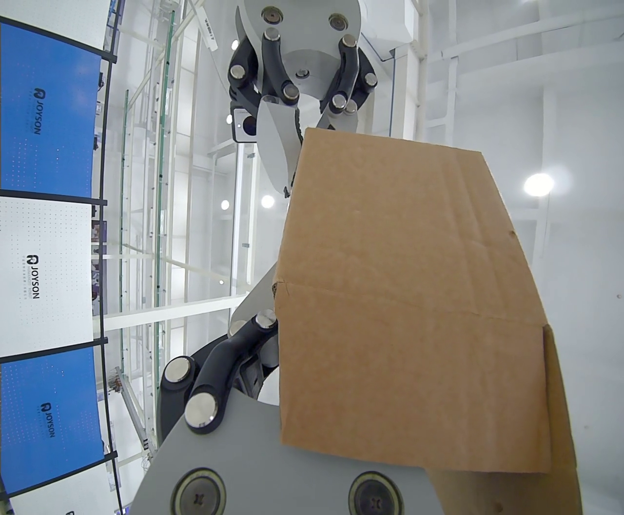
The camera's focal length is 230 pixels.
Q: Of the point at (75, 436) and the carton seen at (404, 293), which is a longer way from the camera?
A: point at (75, 436)
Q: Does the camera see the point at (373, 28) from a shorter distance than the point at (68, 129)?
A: No
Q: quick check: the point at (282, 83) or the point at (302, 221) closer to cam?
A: point at (302, 221)
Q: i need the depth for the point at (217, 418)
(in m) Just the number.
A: 0.057
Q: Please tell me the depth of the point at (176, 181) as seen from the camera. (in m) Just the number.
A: 4.405
